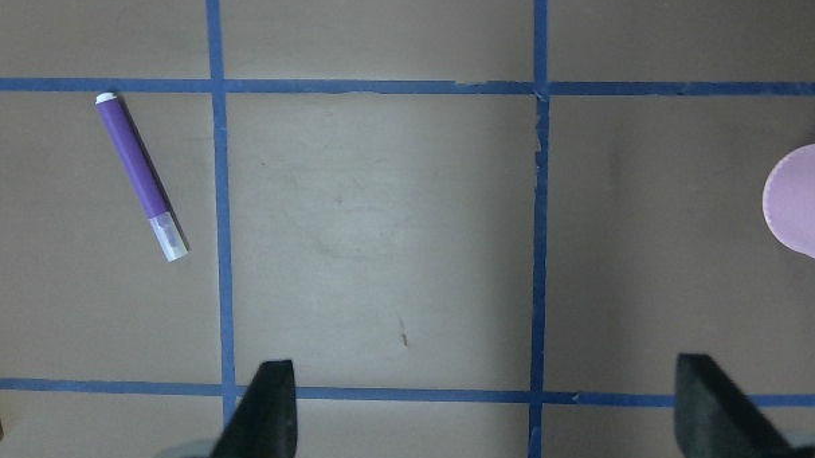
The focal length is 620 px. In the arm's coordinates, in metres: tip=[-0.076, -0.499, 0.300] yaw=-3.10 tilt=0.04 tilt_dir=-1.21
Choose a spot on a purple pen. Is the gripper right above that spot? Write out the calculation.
Purple pen: at (109, 105)
Going straight down, the gripper lands at: (458, 192)
Offset right in the picture ≈ -0.258 m
Offset up in the picture ≈ 0.071 m
Picture right, in the arm's axes = (cos(yaw), sin(yaw)) = (cos(-3.10), sin(-3.10)) = (-0.999, -0.042)
Picture up, in the arm's axes = (-sin(yaw), cos(yaw)) = (0.042, -0.999)
Move = offset right * picture right + offset up * picture up = -0.258 * (-0.999, -0.042) + 0.071 * (0.042, -0.999) = (0.261, -0.060) m
Target = tip + move = (-0.076, -0.499) + (0.261, -0.060) = (0.185, -0.559) m
Length of the move = sqrt(0.261^2 + (-0.060)^2) = 0.268 m
Lined up (within 0.02 m)? 0.268 >= 0.02, so no
